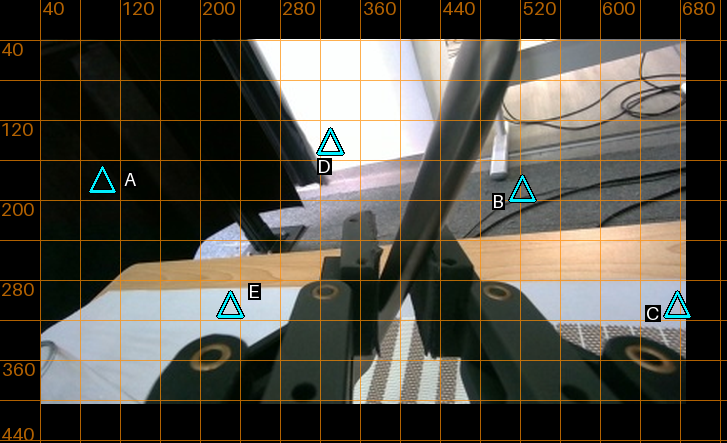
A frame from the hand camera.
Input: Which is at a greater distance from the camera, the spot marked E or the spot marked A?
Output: spot marked A
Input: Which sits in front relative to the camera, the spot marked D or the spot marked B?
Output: spot marked B
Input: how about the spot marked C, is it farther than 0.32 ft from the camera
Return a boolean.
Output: True
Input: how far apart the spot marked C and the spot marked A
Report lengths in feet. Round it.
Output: 5
